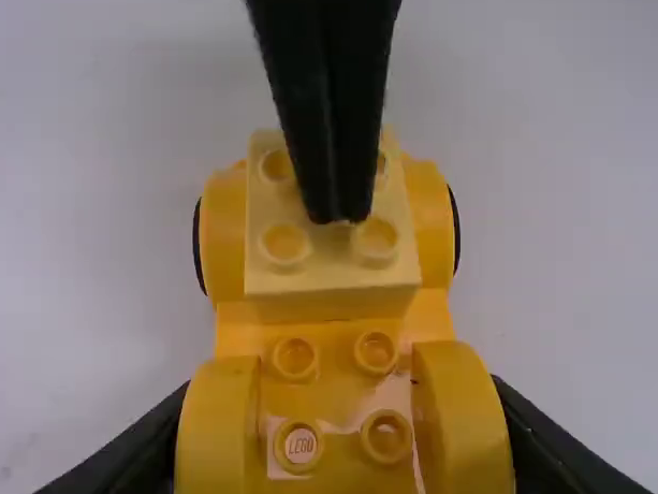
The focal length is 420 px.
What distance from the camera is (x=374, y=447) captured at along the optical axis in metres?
0.078

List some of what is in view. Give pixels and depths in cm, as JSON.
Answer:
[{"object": "pale yellow block", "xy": [333, 248], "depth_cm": 7.7}]

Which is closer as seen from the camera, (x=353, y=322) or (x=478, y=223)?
(x=353, y=322)

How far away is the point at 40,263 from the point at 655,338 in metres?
0.175

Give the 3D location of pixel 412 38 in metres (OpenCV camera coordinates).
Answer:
(0.034, -0.086, 0.170)

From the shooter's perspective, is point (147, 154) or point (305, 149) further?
point (147, 154)

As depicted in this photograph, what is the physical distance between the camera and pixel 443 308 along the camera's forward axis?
0.094m

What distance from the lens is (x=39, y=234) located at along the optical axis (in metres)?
0.127

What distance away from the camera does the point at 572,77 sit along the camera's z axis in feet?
0.523

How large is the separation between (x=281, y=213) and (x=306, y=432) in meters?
0.042

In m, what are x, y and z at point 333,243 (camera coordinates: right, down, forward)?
(0.001, -0.001, 0.077)

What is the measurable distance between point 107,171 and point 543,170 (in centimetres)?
14.4

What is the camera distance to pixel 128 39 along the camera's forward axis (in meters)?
0.170

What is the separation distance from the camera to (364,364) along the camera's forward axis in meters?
0.082

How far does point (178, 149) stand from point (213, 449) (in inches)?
4.14

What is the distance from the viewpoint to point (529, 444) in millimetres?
63

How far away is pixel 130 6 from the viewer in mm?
180

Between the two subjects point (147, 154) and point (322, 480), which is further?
point (147, 154)
